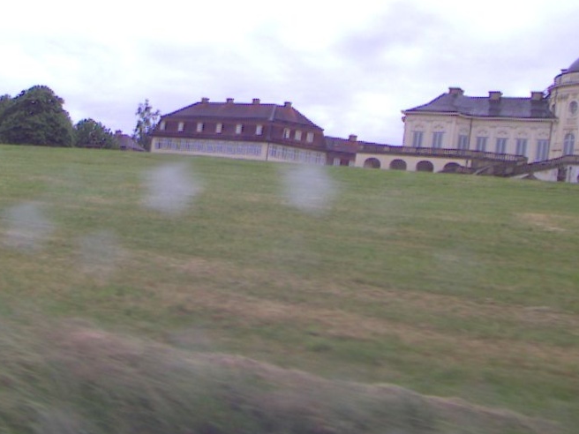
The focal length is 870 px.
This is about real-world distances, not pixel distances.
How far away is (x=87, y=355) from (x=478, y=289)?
22.8 ft

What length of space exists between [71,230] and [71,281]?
18.4 feet

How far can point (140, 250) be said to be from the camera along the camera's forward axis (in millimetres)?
13003

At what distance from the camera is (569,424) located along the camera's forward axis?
5.05m

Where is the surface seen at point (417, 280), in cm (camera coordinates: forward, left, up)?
(1166, -166, -82)

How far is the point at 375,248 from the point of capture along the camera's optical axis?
48.0ft

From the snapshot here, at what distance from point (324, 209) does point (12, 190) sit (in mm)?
8380

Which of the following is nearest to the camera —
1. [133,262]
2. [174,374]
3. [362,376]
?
[174,374]

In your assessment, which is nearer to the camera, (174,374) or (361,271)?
(174,374)

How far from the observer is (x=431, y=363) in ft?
23.7

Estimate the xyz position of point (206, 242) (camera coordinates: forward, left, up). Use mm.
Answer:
(14463, 1399, -405)

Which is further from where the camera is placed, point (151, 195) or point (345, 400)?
point (151, 195)

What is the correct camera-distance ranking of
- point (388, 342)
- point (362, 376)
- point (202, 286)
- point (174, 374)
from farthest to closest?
1. point (202, 286)
2. point (388, 342)
3. point (362, 376)
4. point (174, 374)

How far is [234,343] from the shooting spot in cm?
738

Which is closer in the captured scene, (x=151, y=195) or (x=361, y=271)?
(x=361, y=271)

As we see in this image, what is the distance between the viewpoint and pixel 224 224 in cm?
1710

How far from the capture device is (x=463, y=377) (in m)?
6.92

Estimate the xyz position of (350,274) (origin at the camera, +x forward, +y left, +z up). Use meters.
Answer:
(11.76, -0.80, -0.75)

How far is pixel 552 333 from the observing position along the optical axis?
29.4 feet

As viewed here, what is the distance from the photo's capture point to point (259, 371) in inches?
222

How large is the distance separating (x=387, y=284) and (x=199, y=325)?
378cm

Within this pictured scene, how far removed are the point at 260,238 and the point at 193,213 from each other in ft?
12.5

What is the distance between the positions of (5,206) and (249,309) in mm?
10561
